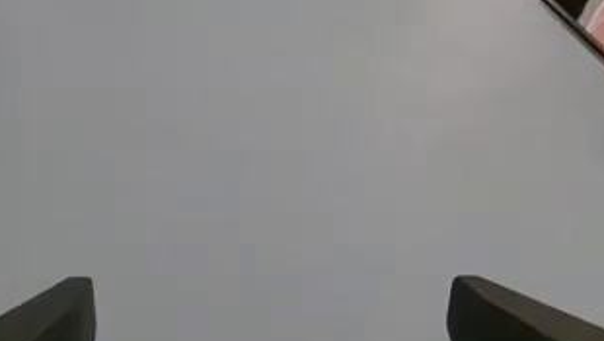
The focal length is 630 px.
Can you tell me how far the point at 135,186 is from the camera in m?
0.28

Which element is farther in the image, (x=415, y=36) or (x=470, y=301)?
(x=415, y=36)

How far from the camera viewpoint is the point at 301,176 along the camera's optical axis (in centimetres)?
30.8

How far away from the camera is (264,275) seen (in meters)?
0.25

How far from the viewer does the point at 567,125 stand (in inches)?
16.09

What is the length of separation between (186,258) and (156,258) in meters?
0.01

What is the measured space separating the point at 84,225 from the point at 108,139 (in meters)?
0.06

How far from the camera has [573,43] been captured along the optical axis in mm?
509

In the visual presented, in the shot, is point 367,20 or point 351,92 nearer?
point 351,92

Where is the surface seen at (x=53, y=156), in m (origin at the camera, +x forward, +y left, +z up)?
(0.277, 0.114, 0.006)

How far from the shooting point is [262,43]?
402 mm

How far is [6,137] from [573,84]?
0.37 m

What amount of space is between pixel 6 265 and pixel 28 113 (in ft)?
0.33

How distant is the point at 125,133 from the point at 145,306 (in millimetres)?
108

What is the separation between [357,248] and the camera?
27.7 cm

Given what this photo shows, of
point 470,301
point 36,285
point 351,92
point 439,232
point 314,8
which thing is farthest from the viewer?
point 314,8

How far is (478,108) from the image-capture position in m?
0.40

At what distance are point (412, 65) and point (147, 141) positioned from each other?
198mm

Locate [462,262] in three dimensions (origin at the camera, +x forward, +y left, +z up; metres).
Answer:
(0.287, -0.069, -0.040)

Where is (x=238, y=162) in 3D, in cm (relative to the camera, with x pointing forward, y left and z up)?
(30.5, 3.1, 0.4)

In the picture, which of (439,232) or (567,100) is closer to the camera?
(439,232)

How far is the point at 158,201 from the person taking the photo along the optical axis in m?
0.27

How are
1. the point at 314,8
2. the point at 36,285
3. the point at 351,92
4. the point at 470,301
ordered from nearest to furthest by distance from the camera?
the point at 470,301 → the point at 36,285 → the point at 351,92 → the point at 314,8
